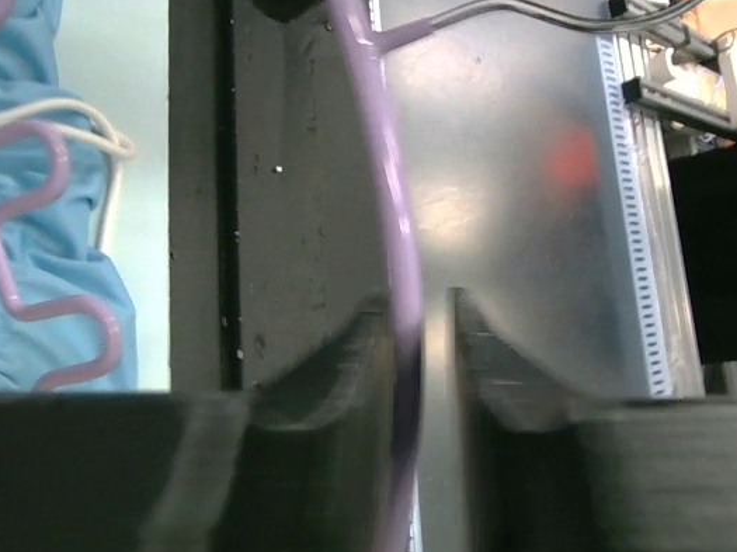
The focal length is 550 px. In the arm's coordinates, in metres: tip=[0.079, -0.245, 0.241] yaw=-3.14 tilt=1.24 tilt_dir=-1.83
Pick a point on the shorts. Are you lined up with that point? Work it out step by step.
Shorts: pixel (28, 65)
Going straight down, the gripper lands at: (190, 352)
Error right in the picture ≈ -0.105 m
Error up in the picture ≈ 0.146 m
Picture right, in the arm's axes = (cos(yaw), sin(yaw)) = (cos(-3.14), sin(-3.14)) = (-1.000, -0.002)
Picture up, in the arm's axes = (-sin(yaw), cos(yaw)) = (0.002, -1.000)
Move = error right × picture right + error up × picture up = -0.105 × (-1.000, -0.002) + 0.146 × (0.002, -1.000) = (0.105, -0.146) m
New position = tip + move = (0.079, -0.245) + (0.105, -0.146) = (0.184, -0.391) m
Length of the move = √(0.105² + (-0.146)²) = 0.180 m
Lined up (within 0.02 m)? 0.180 ≥ 0.02, so no
